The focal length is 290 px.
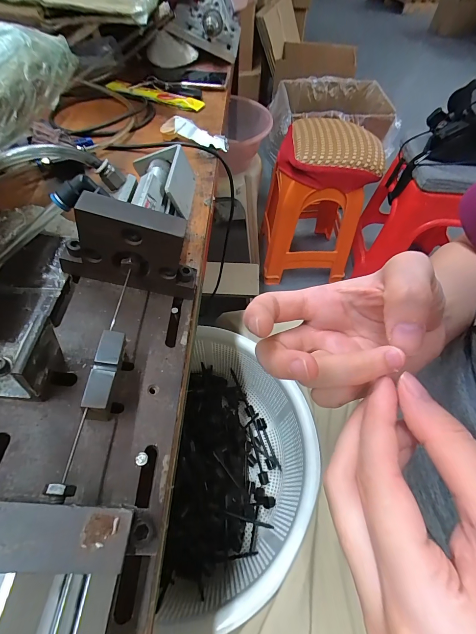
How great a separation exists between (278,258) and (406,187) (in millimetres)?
464

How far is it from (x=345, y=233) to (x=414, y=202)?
23.3 cm

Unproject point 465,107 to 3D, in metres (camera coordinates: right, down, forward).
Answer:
(0.607, -0.560, 0.769)

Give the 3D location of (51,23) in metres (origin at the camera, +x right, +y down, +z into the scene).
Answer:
(-0.290, -0.456, 0.447)

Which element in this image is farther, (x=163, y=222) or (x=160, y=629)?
(x=160, y=629)

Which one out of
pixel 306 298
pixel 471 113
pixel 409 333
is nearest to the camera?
pixel 409 333

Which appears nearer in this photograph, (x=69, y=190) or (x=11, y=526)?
(x=11, y=526)

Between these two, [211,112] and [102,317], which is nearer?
[102,317]

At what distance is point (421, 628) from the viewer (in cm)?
8.1

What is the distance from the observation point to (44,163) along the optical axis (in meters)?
0.379

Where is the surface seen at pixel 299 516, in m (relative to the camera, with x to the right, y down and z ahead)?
(0.071, 0.230, 0.332)

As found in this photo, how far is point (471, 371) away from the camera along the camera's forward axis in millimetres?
240

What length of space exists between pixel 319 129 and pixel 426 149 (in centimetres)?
32.2

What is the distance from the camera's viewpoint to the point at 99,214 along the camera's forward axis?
0.610 ft

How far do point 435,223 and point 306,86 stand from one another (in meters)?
0.878

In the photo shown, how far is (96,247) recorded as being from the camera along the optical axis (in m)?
0.210

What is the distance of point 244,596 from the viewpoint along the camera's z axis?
0.967 ft

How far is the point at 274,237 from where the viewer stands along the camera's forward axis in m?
1.073

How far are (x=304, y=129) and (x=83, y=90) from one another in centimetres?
66.6

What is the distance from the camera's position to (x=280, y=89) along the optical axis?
3.976 feet

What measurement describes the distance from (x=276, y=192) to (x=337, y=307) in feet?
3.741

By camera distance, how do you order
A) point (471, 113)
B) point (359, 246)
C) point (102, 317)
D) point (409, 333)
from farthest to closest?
point (359, 246) → point (471, 113) → point (102, 317) → point (409, 333)

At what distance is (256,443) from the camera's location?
0.463m
